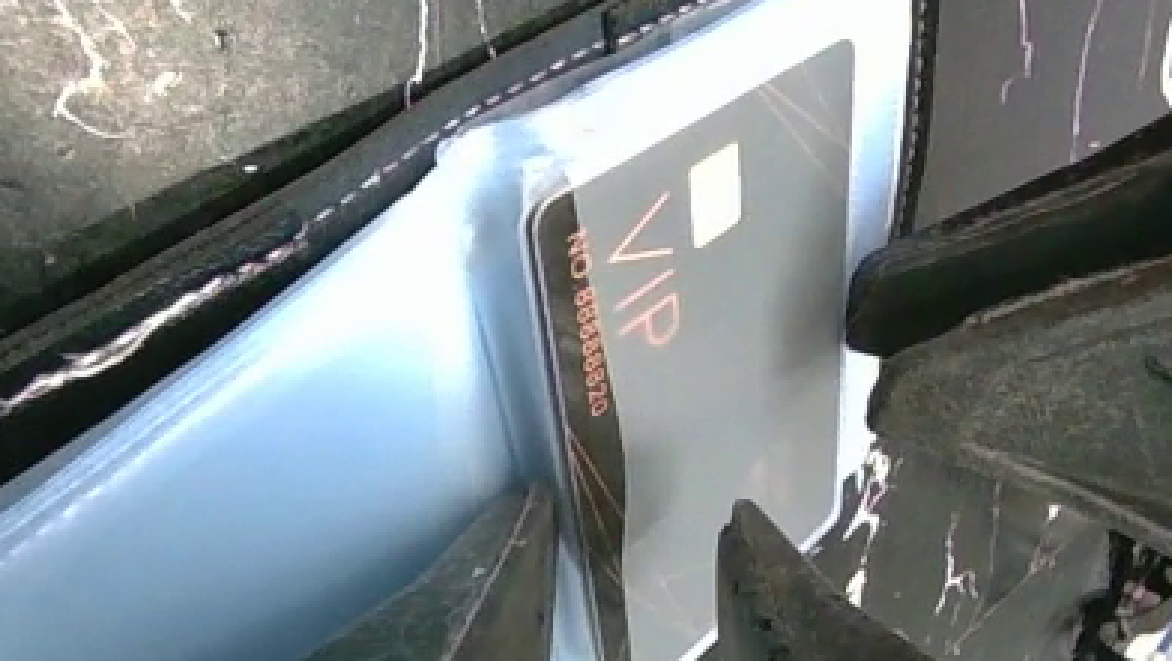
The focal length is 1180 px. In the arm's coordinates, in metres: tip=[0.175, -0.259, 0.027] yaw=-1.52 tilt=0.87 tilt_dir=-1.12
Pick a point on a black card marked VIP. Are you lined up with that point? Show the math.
Black card marked VIP: pixel (716, 339)
Going straight down, the gripper lands at: (618, 517)
Offset right in the picture ≈ 0.018 m
Offset up in the picture ≈ 0.018 m
Picture right, in the arm's axes = (cos(yaw), sin(yaw)) = (cos(-1.52), sin(-1.52)) = (0.051, -0.999)
Picture up, in the arm's axes = (-sin(yaw), cos(yaw)) = (0.999, 0.051)
Move = offset right × picture right + offset up × picture up = 0.018 × (0.051, -0.999) + 0.018 × (0.999, 0.051) = (0.019, -0.017) m
New position = tip + move = (0.175, -0.259) + (0.019, -0.017) = (0.194, -0.276) m
Length of the move = √(0.019² + (-0.017)²) = 0.025 m
Lined up (within 0.02 m)? 0.025 ≥ 0.02, so no
